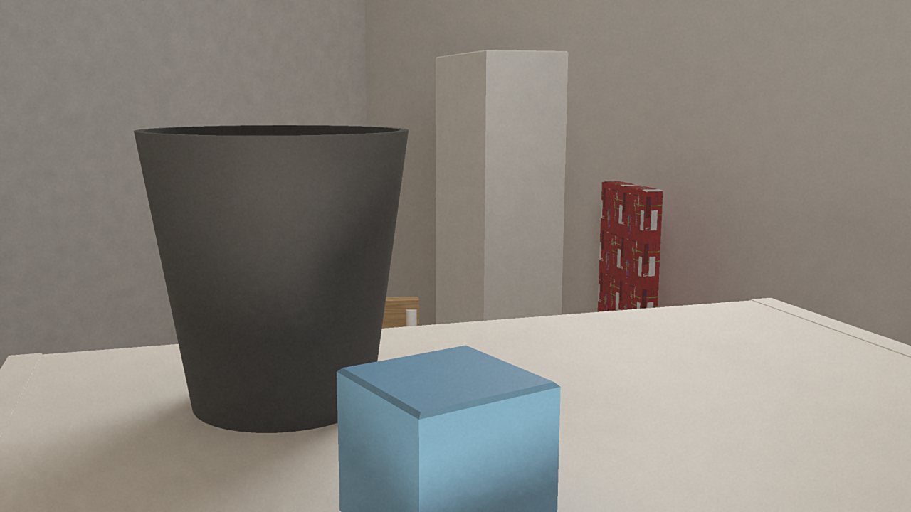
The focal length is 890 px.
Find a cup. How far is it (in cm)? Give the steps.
Pixel: (273, 261)
Opposite edges: (164, 279), (388, 279)
Apparent span = 388 − 164 = 224 px
Physical span ≈ 7.3 cm
Depth = focal length × physical span ÷ apparent span = 890 × 7.3 ÷ 224 = 29.0 cm
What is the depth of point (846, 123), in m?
3.037
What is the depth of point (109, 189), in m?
3.314
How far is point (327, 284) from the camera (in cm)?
28.0
